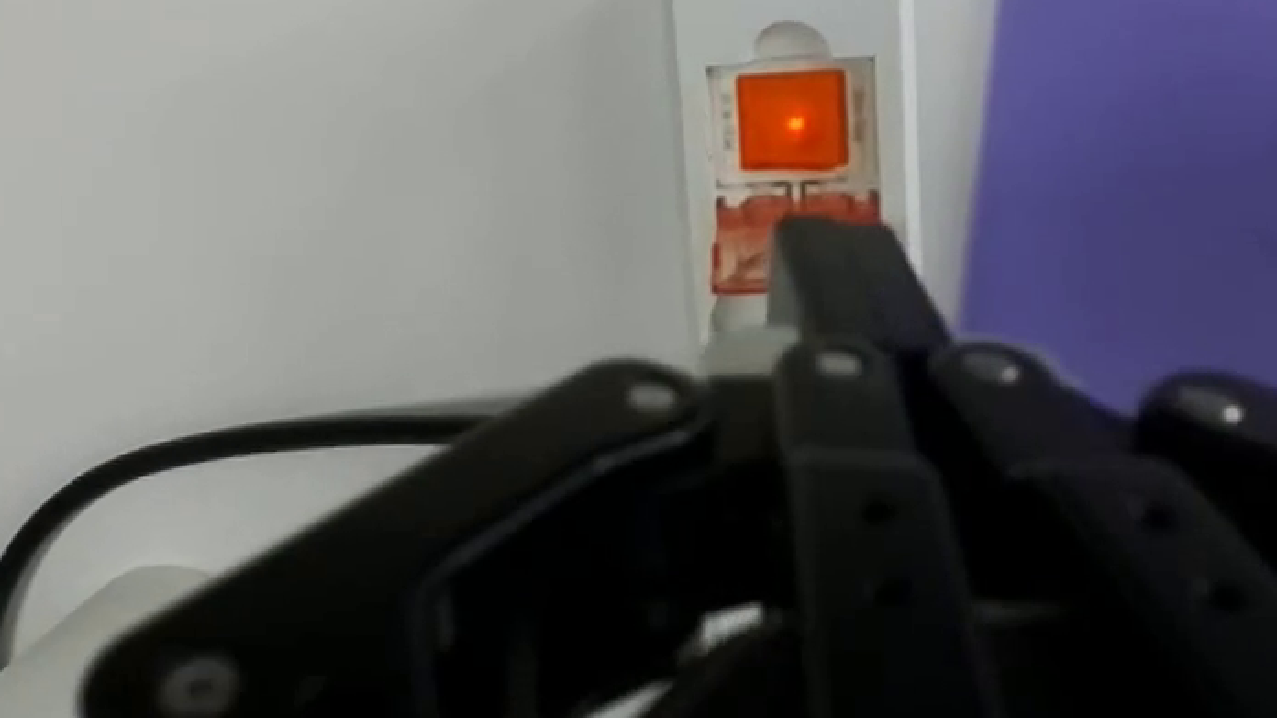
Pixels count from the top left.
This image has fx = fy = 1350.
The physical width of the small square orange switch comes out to 0.021 metres.
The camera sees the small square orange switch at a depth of 0.267 metres.
